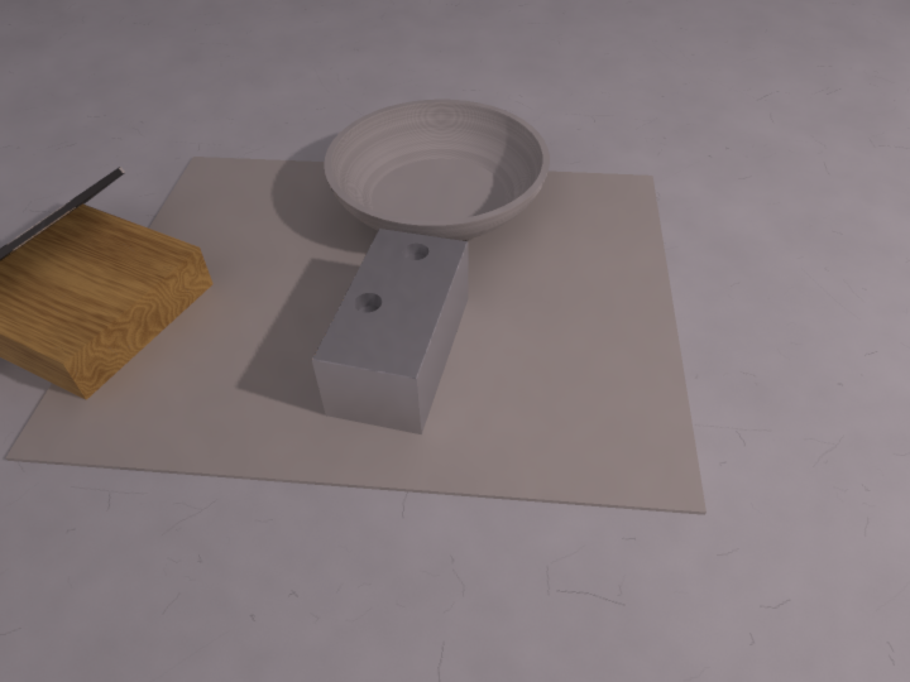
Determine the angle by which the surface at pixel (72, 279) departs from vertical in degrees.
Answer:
90
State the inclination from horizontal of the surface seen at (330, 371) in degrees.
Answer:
90
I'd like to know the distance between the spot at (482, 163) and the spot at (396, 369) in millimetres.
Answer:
237
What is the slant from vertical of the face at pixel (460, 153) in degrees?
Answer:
51
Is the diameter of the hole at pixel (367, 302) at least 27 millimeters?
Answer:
No.
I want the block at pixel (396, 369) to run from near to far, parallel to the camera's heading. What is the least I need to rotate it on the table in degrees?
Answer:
15
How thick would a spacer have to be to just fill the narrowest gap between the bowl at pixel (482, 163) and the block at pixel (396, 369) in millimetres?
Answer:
13
